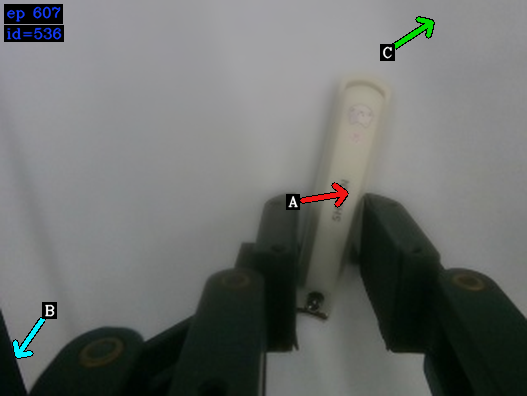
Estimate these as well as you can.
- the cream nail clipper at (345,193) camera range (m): 0.088
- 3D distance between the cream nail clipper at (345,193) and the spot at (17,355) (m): 0.114
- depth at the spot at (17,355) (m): 0.121
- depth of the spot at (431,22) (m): 0.106
